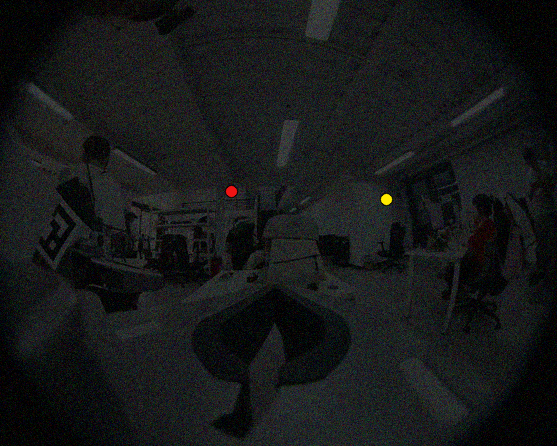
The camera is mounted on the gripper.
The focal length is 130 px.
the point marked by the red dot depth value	4.89 metres
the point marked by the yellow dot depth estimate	3.26 metres
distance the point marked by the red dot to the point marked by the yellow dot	5.40 metres
